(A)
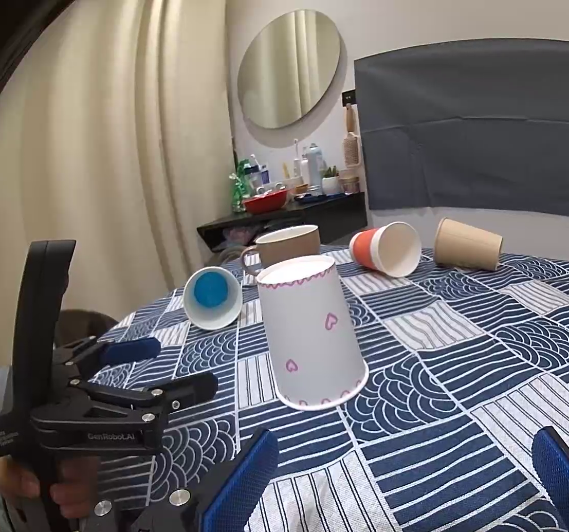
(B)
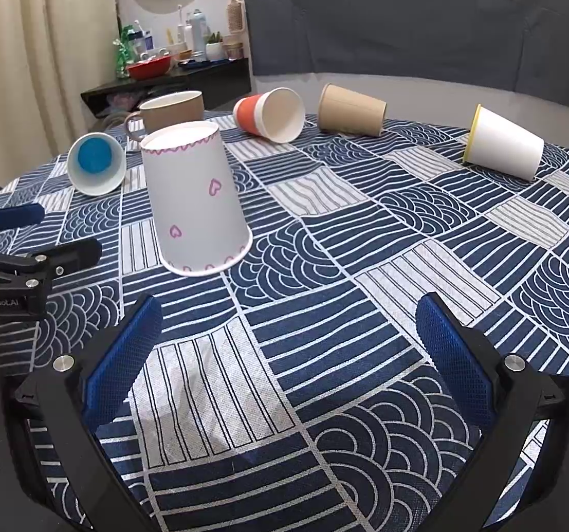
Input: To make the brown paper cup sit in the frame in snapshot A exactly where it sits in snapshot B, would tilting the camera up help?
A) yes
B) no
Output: B
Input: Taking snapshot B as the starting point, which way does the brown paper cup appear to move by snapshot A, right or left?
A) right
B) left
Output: A
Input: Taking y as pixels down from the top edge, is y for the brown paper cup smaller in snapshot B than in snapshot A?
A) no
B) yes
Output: B
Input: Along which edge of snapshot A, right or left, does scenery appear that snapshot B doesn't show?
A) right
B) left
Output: B
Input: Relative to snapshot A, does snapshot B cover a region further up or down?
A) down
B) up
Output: A
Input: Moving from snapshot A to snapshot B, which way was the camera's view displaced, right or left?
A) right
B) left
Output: A
